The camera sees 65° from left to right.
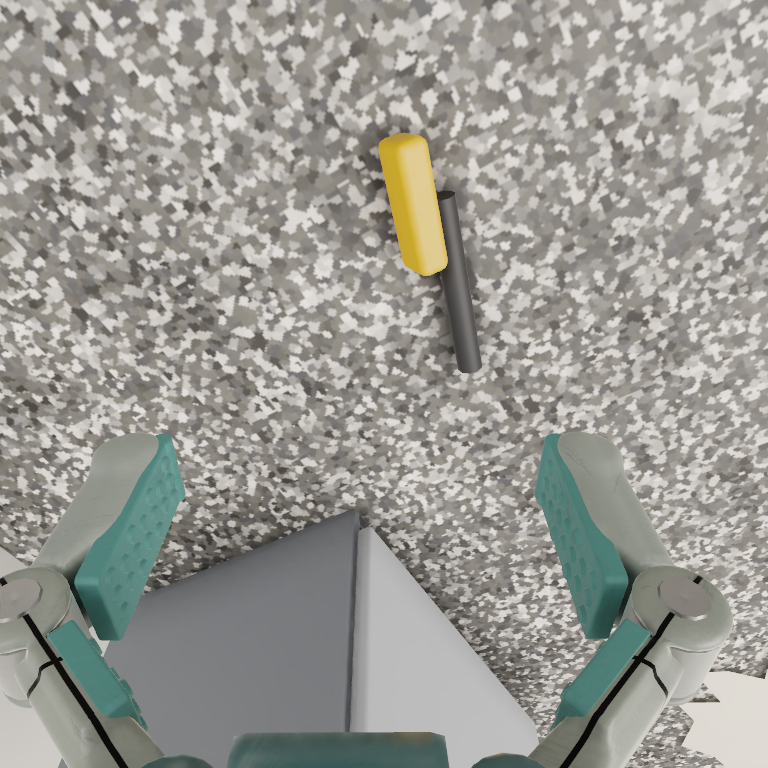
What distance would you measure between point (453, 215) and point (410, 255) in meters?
0.024

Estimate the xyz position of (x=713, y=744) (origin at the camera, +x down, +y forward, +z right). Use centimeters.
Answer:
(30.4, 51.0, 27.8)

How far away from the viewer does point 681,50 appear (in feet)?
0.737

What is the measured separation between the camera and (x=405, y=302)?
11.11 inches

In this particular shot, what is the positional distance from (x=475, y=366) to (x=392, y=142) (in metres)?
0.110

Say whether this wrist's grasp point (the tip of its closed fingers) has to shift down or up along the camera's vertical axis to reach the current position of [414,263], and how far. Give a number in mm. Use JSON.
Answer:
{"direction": "up", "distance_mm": 65}

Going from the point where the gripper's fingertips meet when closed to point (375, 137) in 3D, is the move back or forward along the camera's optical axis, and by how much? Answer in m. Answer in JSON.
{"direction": "forward", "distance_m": 0.122}

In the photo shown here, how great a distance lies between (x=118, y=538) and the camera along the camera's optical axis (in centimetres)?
9.3

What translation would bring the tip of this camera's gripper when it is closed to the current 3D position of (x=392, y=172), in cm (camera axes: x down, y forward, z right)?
(-9.7, 11.4, 0.8)

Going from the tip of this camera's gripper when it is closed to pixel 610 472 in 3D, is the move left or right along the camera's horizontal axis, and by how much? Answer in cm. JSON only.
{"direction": "right", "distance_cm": 4.4}

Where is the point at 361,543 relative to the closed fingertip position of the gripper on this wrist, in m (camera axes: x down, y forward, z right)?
(0.073, 0.216, -0.008)

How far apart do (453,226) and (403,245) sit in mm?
22

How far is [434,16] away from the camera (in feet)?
0.717

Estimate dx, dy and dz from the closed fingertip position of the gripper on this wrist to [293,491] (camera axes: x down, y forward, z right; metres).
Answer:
(0.047, 0.230, -0.047)

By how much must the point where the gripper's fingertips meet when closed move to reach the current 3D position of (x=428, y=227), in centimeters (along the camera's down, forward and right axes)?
(-7.7, 12.1, 2.2)

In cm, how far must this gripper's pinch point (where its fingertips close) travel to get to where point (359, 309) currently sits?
17.3

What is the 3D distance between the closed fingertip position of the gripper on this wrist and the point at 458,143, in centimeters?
17.0

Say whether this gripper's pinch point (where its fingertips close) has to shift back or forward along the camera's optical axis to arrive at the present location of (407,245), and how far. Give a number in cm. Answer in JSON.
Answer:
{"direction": "forward", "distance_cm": 13.1}

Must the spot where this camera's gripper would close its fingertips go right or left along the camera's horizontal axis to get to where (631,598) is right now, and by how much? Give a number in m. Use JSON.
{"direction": "right", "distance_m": 0.040}

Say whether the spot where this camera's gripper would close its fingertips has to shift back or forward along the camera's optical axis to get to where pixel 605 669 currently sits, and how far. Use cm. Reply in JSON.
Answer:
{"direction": "back", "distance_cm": 4.4}
